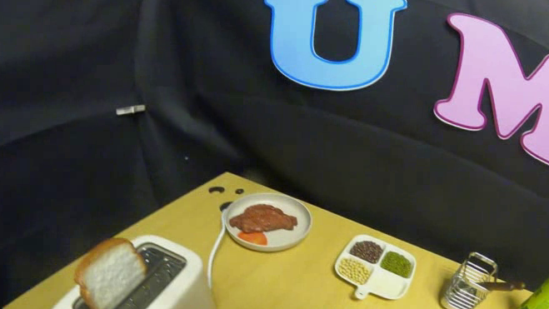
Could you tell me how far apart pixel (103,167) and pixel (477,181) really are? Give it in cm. Approx. 104.6 cm.
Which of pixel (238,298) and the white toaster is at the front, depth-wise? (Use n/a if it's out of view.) The white toaster.
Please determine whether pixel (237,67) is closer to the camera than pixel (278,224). No.
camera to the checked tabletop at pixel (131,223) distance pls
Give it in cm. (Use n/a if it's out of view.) n/a
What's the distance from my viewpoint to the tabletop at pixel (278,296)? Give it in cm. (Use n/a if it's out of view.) Approx. 41.8 cm.
